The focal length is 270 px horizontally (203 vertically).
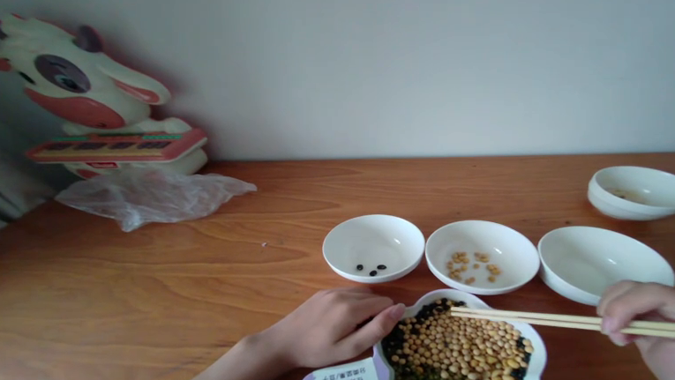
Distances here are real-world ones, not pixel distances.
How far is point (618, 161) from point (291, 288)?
2.030ft

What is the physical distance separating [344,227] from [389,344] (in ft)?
0.56

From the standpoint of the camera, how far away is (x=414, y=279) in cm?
31.1

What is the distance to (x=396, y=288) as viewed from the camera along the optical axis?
0.29 metres

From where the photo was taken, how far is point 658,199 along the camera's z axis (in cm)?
32.1

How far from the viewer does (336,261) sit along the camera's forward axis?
0.33 metres

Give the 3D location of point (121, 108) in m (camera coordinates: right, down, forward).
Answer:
(-0.344, -0.169, 0.549)

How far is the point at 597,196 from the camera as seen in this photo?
0.33 metres

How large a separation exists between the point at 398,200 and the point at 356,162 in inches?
7.58

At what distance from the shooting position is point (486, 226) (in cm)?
29.0

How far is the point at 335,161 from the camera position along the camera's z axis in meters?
0.63

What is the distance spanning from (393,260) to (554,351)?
0.669ft

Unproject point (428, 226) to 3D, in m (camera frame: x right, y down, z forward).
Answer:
(0.134, 0.072, 0.385)

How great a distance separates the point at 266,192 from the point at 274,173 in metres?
0.08

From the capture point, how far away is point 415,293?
0.942ft

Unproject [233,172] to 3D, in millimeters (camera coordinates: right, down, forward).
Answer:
(-208, -41, 624)

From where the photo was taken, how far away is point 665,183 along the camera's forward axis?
311 millimetres
